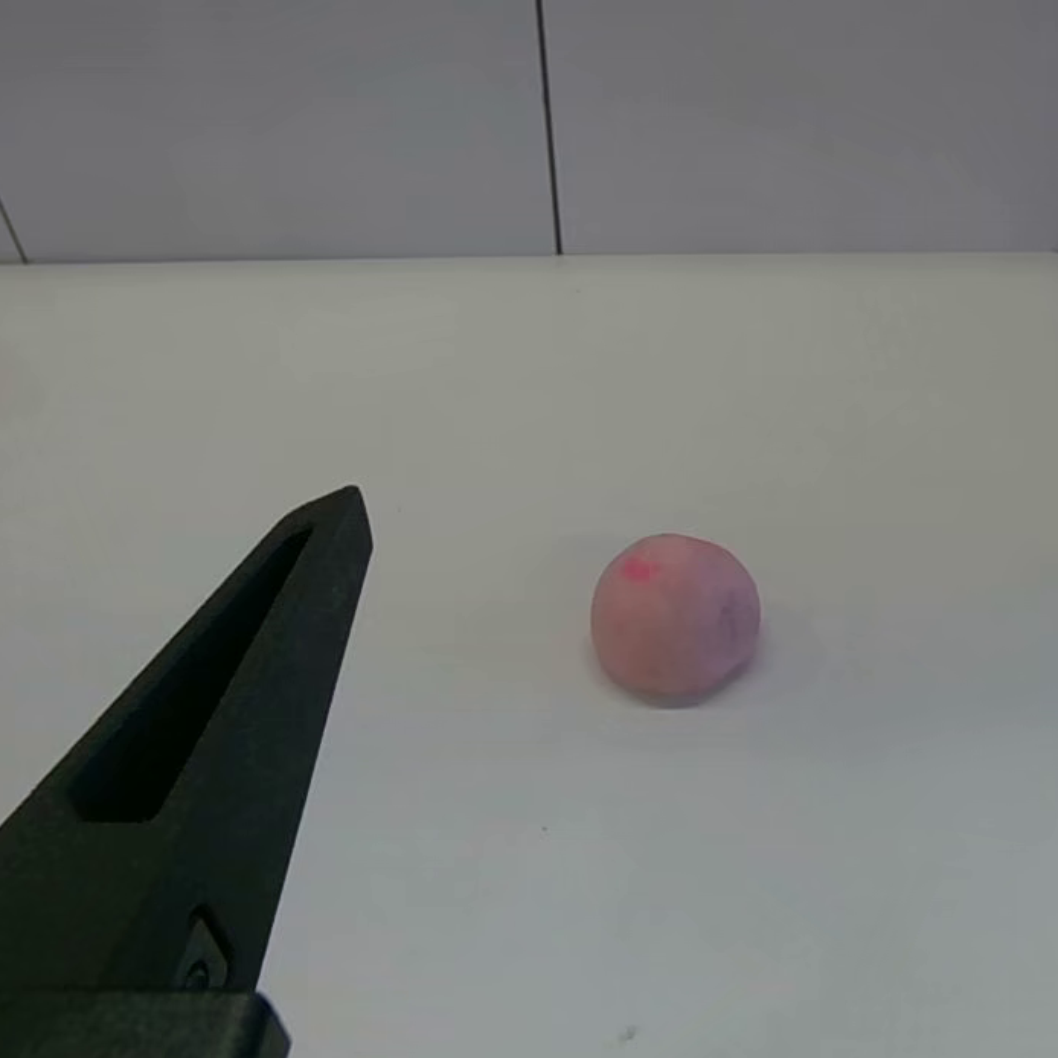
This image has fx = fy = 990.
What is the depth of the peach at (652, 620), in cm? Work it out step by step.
Actual span: about 5.8 cm
Edge pixels: (590, 620), (761, 620)
Apparent span = 761 - 590 = 171 px
Distance from the camera = focal length * actual span / apparent span = 990 * 5.8 / 171 = 33.6 cm
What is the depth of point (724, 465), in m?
0.47
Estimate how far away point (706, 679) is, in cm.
33.5
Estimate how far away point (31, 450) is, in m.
0.49
